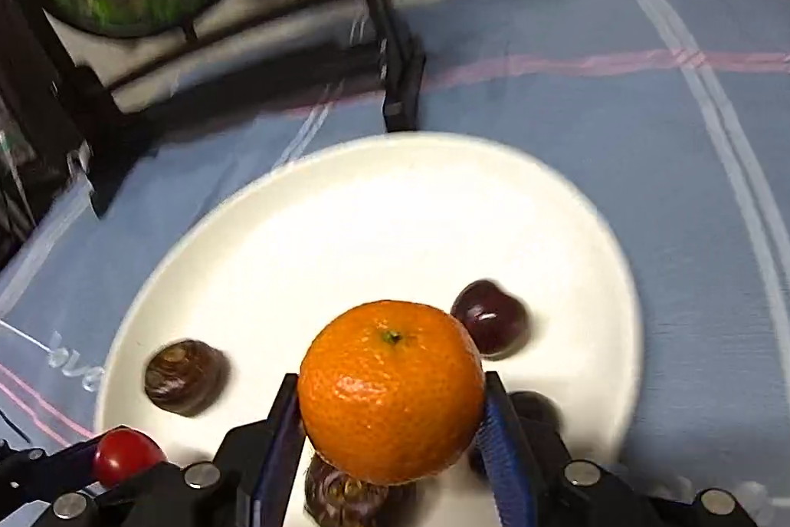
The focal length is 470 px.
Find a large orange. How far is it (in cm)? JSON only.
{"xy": [390, 379], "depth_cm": 9.7}
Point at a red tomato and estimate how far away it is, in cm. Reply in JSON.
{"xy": [126, 452], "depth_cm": 15.2}
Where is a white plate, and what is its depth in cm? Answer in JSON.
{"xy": [394, 216], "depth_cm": 25.8}
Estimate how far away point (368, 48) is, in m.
0.343
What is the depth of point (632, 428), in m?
0.151
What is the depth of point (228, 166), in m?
0.375
